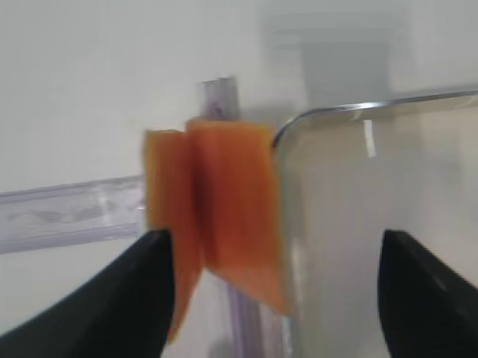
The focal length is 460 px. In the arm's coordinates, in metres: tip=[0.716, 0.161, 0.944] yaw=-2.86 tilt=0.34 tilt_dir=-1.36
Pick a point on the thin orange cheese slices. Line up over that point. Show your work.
Thin orange cheese slices: at (222, 220)
Spot straight below the gripper: (270, 203)
Gap right in the image ≈ -0.023 m
Gap up in the image ≈ -0.013 m
Image right, in the arm's axes = (cos(yaw), sin(yaw)) = (cos(-2.86), sin(-2.86)) = (-0.961, -0.278)
Image up, in the arm's axes = (-sin(yaw), cos(yaw)) = (0.278, -0.961)
Move = gap right × image right + gap up × image up = -0.023 × (-0.961, -0.278) + (-0.013) × (0.278, -0.961) = (0.018, 0.019) m
New position = tip + move = (0.716, 0.161) + (0.018, 0.019) = (0.734, 0.180) m
Distance to move = √(0.018² + 0.019²) = 0.026 m
Lined up before moving (within 0.02 m)? 0.026 ≥ 0.02, so no
